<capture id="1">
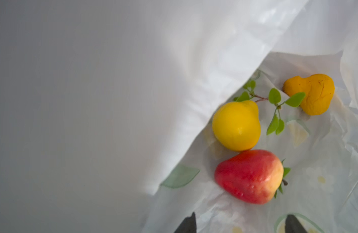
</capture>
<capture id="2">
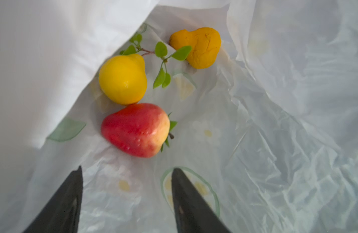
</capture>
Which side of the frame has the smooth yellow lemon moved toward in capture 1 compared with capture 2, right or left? Right.
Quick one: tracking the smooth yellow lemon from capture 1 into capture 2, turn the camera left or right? Left.
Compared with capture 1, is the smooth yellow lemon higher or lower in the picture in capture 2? Higher.
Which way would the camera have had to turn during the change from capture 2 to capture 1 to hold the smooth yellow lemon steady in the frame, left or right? Right.
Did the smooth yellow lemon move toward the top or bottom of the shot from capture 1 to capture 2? Top.
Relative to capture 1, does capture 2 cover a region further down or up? Down.
